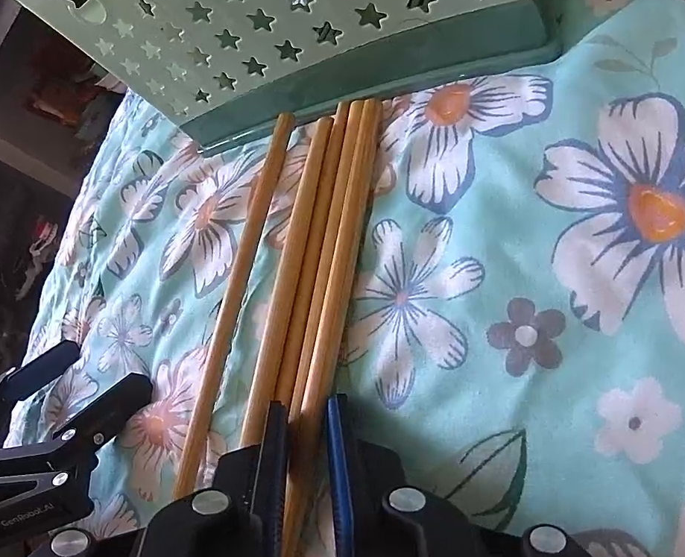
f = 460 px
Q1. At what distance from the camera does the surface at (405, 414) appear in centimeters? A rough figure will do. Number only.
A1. 11

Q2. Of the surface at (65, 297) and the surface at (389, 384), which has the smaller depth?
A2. surface at (389, 384)

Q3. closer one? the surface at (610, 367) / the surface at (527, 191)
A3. surface at (610, 367)

